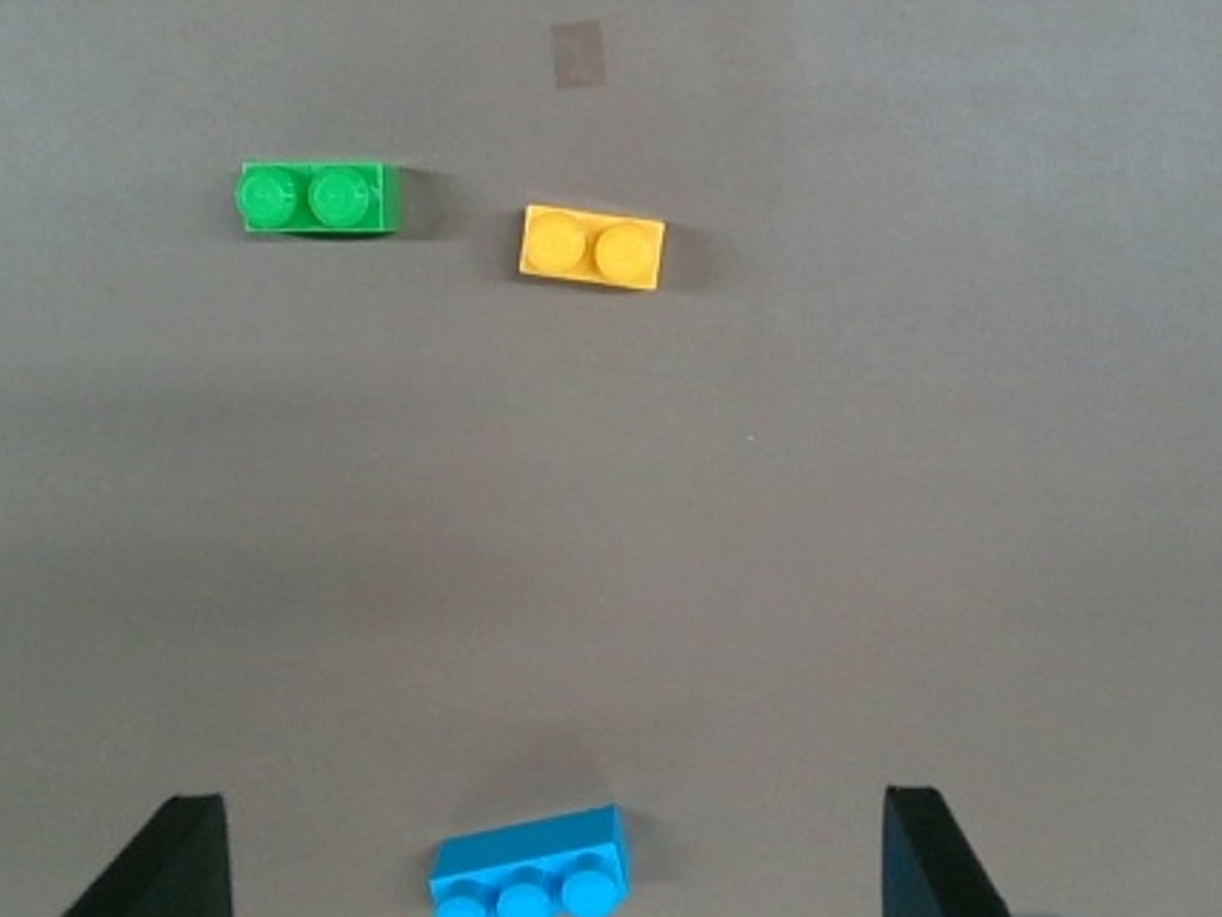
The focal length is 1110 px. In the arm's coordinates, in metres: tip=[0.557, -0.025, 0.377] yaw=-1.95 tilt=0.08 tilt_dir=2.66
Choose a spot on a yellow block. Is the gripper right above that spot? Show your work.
Yellow block: pixel (569, 244)
Where the gripper would land: (616, 391)
Offset right in the image ≈ -0.018 m
Offset up in the image ≈ 0.074 m
Image right, in the arm's axes = (cos(yaw), sin(yaw)) = (cos(-1.95), sin(-1.95)) = (-0.370, -0.929)
Image up, in the arm's axes = (-sin(yaw), cos(yaw)) = (0.929, -0.370)
Move = offset right × image right + offset up × image up = -0.018 × (-0.370, -0.929) + 0.074 × (0.929, -0.370) = (0.075, -0.011) m
New position = tip + move = (0.557, -0.025) + (0.075, -0.011) = (0.632, -0.036) m
Distance to move = √(0.075² + (-0.011)²) = 0.076 m
Lined up (within 0.02 m)? 0.076 ≥ 0.02, so no
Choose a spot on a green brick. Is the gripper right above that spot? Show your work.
Green brick: pixel (284, 195)
Where the gripper would land: (616, 391)
Offset right in the image ≈ -0.140 m
Offset up in the image ≈ 0.097 m
Image right, in the arm's axes = (cos(yaw), sin(yaw)) = (cos(-1.95), sin(-1.95)) = (-0.370, -0.929)
Image up, in the arm's axes = (-sin(yaw), cos(yaw)) = (0.929, -0.370)
Move = offset right × image right + offset up × image up = -0.140 × (-0.370, -0.929) + 0.097 × (0.929, -0.370) = (0.142, 0.094) m
New position = tip + move = (0.557, -0.025) + (0.142, 0.094) = (0.699, 0.069) m
Distance to move = √(0.142² + 0.094²) = 0.170 m
Lined up (within 0.02 m)? 0.170 ≥ 0.02, so no
